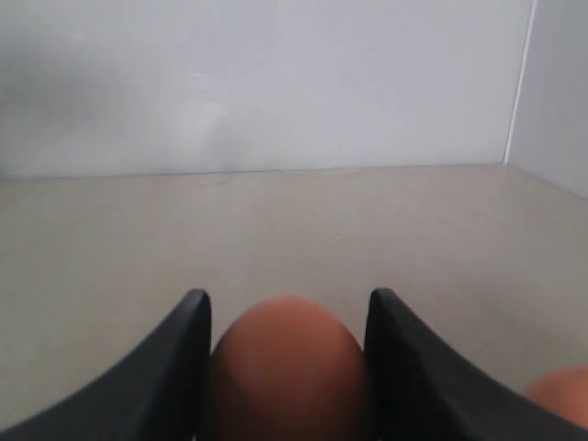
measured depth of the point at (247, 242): 0.411 meters
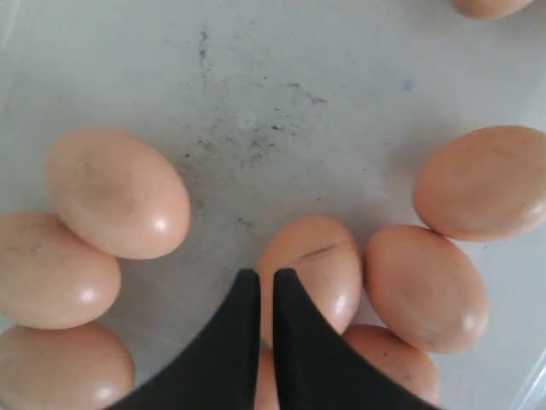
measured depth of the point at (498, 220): 0.144 meters
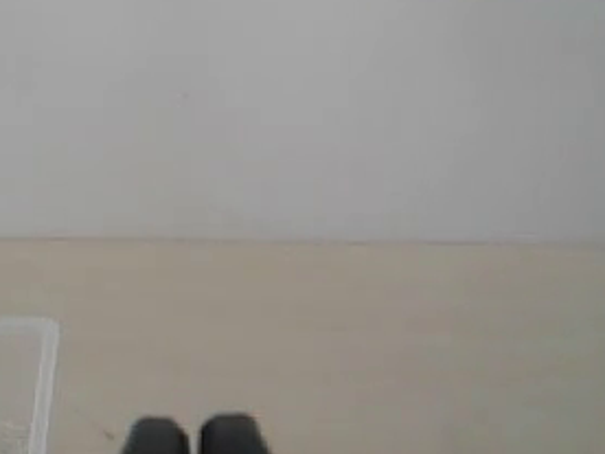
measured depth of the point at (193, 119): 0.643 meters
